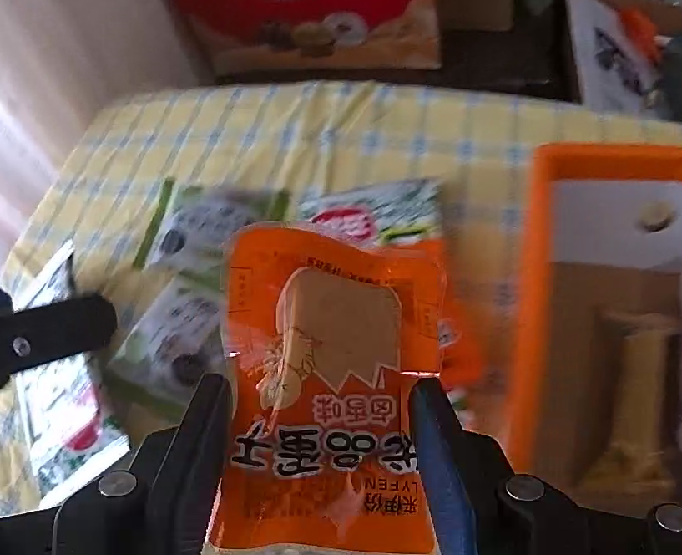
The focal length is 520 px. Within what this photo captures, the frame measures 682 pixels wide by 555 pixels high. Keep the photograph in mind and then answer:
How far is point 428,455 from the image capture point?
99 millimetres

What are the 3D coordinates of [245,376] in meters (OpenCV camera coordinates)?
(-0.022, 0.023, 0.118)

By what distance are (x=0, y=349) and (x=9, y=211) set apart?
0.420 meters

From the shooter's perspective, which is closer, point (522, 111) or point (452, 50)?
point (522, 111)

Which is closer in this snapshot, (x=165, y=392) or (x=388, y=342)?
(x=388, y=342)

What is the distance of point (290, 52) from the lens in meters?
0.619

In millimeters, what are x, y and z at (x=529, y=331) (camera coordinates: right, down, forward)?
(60, 17, 156)

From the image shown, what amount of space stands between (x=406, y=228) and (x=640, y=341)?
0.419ft

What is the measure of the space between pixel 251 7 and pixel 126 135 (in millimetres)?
298

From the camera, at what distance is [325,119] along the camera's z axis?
327mm

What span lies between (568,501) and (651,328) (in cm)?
16.0

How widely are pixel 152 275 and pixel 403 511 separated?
22.9 centimetres

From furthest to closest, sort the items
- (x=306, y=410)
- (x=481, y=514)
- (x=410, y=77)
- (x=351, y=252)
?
1. (x=410, y=77)
2. (x=351, y=252)
3. (x=306, y=410)
4. (x=481, y=514)

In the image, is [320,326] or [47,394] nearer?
[320,326]

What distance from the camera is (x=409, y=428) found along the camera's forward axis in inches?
4.52

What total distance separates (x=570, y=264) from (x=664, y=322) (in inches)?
2.31

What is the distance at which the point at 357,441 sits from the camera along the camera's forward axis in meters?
0.113

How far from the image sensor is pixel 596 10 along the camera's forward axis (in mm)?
534

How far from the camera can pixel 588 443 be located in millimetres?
197

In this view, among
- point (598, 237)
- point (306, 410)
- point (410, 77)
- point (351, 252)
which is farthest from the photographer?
point (410, 77)

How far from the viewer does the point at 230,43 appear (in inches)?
24.44

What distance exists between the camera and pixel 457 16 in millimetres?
615

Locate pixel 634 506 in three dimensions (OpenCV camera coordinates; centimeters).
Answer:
(12.5, 9.8, 17.7)
